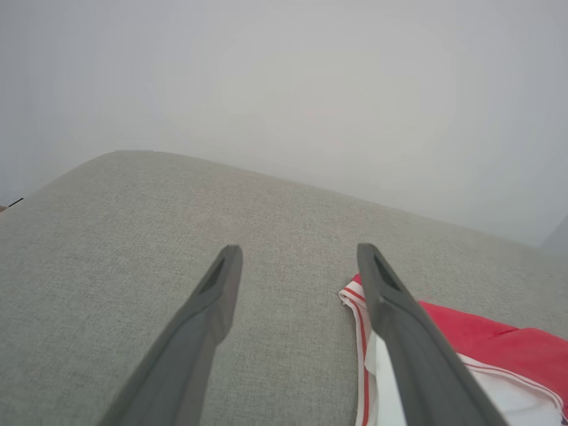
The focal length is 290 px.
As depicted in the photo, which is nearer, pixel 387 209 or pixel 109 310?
pixel 109 310

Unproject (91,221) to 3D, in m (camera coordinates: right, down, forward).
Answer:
(-0.200, 0.009, 0.311)

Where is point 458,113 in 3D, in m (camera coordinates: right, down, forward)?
(0.355, -0.203, 0.569)

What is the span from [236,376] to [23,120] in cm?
82.5

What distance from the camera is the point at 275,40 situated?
0.549 m

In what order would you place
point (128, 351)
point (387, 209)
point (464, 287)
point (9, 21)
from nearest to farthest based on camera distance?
point (128, 351) → point (464, 287) → point (387, 209) → point (9, 21)

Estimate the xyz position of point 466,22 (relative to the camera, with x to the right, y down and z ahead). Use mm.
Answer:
(320, -336, 488)

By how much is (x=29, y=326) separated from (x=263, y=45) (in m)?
0.545

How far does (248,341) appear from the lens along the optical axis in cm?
22.3

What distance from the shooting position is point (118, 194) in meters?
0.360

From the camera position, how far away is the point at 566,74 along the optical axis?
0.504 m

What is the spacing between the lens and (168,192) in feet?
1.233

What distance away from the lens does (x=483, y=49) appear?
1.657ft

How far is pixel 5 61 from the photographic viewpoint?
0.630 m

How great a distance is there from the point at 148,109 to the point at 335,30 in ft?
1.361

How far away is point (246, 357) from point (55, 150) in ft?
2.546

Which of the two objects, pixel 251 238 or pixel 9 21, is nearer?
pixel 251 238

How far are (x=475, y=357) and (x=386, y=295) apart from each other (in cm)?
22.9

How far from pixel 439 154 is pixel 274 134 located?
0.365 m

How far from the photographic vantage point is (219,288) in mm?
85

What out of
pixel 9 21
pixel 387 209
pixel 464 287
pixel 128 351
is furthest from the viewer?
pixel 9 21

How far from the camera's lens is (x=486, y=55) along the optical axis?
50.9cm

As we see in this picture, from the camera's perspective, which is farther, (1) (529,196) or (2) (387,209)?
(1) (529,196)
